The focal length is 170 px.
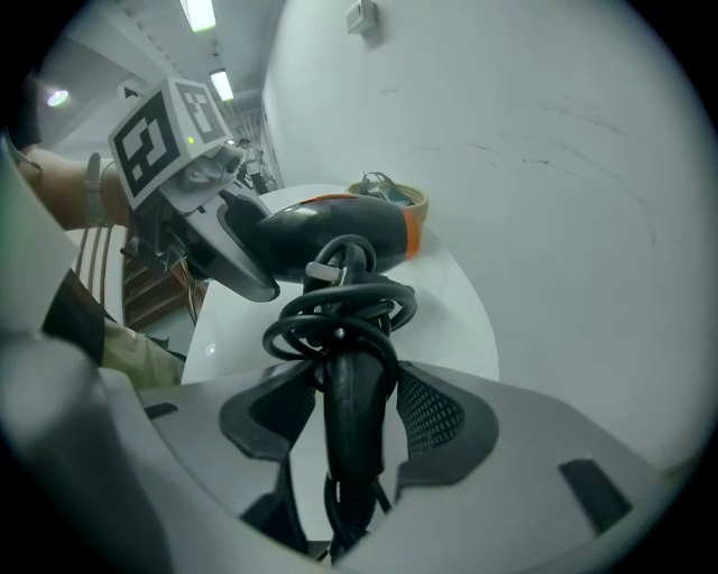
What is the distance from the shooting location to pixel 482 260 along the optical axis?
321mm

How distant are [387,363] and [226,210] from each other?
177 millimetres

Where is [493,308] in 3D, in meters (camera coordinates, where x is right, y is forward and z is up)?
(0.314, 0.335, -0.059)

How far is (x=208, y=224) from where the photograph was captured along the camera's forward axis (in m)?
0.097

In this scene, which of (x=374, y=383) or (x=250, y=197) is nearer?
(x=374, y=383)

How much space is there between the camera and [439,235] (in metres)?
0.412

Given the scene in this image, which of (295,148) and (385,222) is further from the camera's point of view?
(295,148)

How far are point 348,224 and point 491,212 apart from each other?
0.305 m

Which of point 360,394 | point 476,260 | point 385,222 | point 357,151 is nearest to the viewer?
point 360,394

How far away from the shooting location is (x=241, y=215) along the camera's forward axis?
5.94 inches

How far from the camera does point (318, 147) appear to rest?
0.881 m

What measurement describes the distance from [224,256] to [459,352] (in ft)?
0.766

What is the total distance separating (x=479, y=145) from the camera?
21.6 cm

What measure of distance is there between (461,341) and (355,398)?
0.473ft

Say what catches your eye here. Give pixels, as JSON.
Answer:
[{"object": "coiled black cord", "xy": [336, 314]}]

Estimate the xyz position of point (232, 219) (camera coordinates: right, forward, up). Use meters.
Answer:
(-0.128, 0.142, 0.065)

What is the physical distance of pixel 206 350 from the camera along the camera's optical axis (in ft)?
0.602

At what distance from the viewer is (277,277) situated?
143mm
